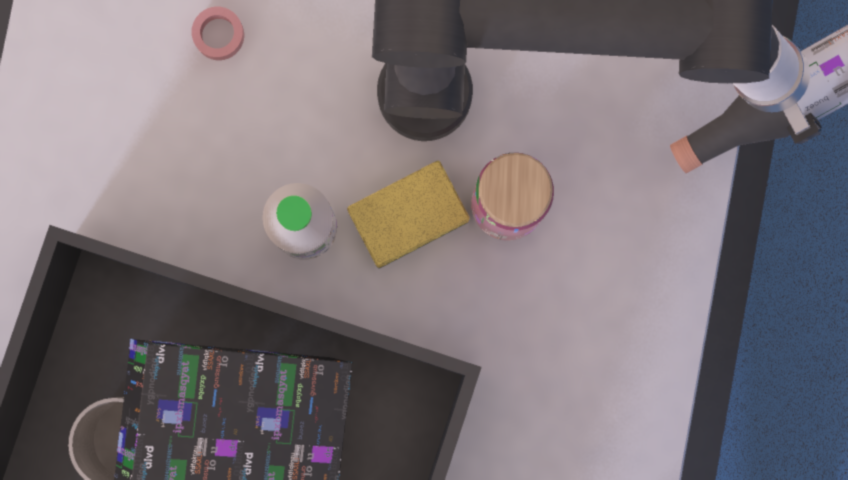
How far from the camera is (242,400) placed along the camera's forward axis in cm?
157.3

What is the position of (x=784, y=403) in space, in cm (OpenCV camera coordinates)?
(42.5, 19.3, 215.3)

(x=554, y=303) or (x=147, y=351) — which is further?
(x=554, y=303)

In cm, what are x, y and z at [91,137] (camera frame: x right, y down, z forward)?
(-31.5, -9.7, 173.2)

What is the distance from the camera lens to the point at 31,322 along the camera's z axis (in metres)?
1.61

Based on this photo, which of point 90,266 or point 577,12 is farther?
point 90,266

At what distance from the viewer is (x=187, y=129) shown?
173.3cm

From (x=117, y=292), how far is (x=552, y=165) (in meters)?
0.43

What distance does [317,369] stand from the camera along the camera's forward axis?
1.60 metres

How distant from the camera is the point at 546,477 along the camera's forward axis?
5.612 ft

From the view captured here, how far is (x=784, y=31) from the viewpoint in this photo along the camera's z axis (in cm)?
256.6

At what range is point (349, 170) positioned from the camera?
173.0cm

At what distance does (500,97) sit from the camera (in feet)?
5.70

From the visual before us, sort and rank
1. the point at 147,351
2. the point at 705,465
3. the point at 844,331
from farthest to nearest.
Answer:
1. the point at 705,465
2. the point at 844,331
3. the point at 147,351

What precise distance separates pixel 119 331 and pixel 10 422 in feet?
0.44

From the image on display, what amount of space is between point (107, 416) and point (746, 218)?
1140mm

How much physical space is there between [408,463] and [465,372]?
15.3 cm
